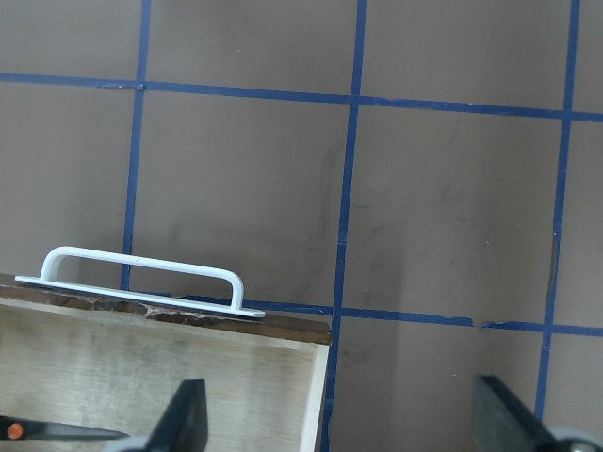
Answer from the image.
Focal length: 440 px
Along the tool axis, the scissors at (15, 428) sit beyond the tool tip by 12.7 centimetres.
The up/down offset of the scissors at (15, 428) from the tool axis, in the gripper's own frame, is 9.1 centimetres down.
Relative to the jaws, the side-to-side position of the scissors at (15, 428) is 20.8 centimetres to the left.
